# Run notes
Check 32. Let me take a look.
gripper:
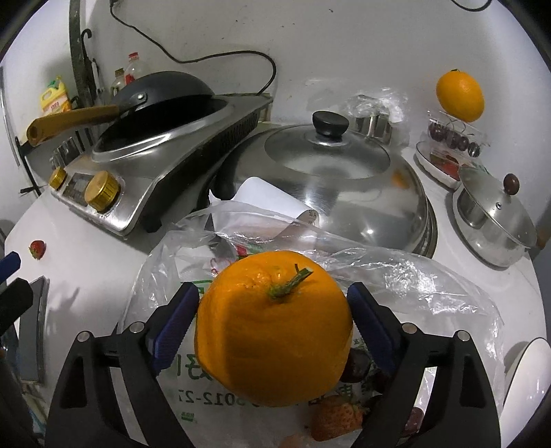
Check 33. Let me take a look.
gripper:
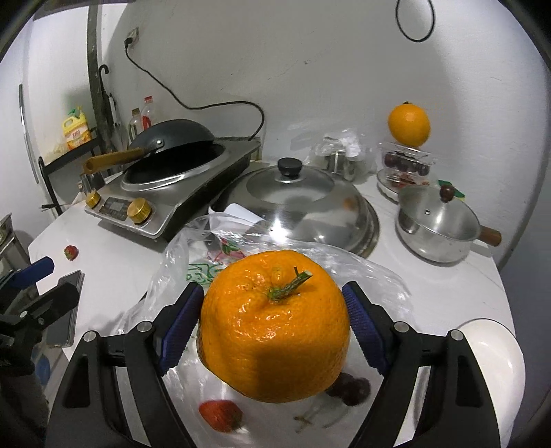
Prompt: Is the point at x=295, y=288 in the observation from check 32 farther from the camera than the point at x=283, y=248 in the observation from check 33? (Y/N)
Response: N

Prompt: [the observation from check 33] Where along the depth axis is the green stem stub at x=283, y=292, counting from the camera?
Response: 0.086 m

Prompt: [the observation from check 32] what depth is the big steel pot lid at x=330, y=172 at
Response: 0.201 m

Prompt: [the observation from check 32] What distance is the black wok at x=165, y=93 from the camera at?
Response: 0.303 m

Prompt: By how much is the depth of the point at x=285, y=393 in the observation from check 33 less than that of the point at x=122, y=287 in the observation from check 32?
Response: 0.105 m

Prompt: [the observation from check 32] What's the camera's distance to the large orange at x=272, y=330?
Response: 0.078 m

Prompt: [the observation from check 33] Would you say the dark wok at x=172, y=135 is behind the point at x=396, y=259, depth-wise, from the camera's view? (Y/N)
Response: Y

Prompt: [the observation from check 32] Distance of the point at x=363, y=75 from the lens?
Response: 0.344 m

